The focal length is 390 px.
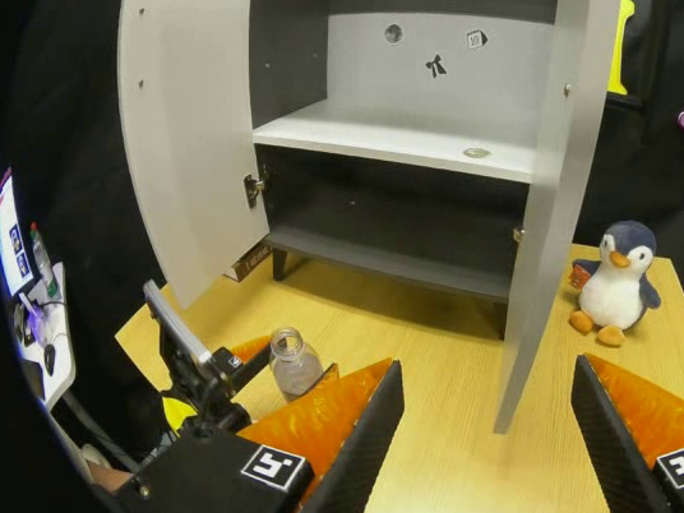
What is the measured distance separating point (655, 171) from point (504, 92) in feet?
1.666

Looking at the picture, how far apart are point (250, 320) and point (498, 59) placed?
26.69 inches

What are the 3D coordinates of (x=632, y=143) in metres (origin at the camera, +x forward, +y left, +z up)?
(0.664, -0.645, 0.300)

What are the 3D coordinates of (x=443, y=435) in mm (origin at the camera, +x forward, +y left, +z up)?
(464, -116, -282)

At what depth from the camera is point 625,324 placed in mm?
498

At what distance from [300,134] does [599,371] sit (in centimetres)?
53.8

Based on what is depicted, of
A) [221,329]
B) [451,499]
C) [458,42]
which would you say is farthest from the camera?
[221,329]

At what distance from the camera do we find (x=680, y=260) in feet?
2.456

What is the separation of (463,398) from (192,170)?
0.549m

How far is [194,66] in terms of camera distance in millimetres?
444

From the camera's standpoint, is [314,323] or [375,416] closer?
[375,416]

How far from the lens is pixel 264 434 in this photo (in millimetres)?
106

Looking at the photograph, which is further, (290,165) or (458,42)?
(290,165)

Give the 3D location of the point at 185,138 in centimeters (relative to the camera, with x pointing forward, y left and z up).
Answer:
(49.3, 24.4, 17.8)

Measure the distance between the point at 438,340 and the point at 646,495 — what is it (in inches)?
23.30

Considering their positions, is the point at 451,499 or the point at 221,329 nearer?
the point at 451,499

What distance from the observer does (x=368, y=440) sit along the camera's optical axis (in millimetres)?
109

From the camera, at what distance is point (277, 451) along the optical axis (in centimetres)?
8.8

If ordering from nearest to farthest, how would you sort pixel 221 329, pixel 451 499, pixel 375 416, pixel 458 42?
pixel 375 416, pixel 451 499, pixel 458 42, pixel 221 329

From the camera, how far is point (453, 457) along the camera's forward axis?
16.95 inches

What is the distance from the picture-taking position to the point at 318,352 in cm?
63.6

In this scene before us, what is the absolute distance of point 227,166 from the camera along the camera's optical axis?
592mm

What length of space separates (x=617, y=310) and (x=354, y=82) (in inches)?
25.89
